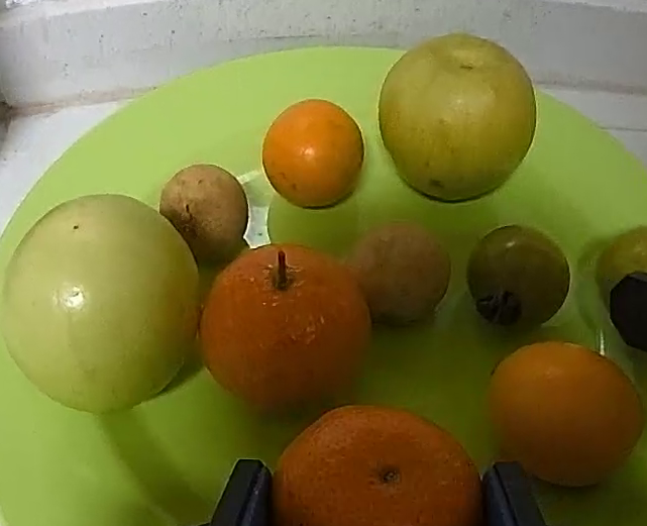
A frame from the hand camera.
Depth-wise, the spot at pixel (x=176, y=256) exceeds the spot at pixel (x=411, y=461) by 33 mm.
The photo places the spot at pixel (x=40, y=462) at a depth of 131 mm.
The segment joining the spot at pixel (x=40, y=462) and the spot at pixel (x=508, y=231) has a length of 133 mm.
